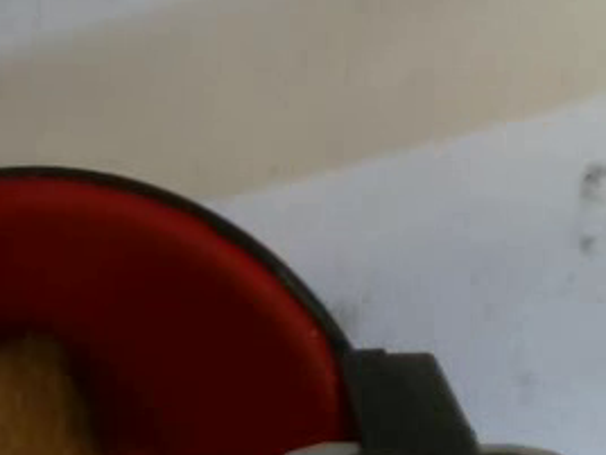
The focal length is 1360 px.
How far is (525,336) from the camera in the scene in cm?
34.6

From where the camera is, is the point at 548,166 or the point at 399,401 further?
the point at 548,166

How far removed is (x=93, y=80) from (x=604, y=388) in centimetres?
15.6

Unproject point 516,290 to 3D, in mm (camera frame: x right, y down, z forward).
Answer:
(53, 16, 350)

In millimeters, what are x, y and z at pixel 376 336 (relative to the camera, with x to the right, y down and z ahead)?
(18, 27, 347)

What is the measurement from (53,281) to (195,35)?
0.298 ft

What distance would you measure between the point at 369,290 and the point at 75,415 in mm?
81

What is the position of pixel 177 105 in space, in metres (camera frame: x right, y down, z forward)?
(-0.034, -0.034, 0.372)

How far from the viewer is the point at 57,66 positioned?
378mm

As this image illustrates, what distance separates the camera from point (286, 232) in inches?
14.10

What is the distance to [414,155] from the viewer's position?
1.193 feet

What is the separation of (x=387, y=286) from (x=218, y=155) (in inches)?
2.27

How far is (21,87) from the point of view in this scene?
0.38 metres

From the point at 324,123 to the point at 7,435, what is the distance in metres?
0.12

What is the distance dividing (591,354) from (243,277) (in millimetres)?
91

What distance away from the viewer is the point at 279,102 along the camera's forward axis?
371 mm

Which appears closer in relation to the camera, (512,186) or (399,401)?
(399,401)

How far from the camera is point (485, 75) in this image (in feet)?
1.22

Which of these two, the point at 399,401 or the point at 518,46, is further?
the point at 518,46

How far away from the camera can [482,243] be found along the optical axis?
1.163 feet

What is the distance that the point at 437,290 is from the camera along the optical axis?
0.35 metres
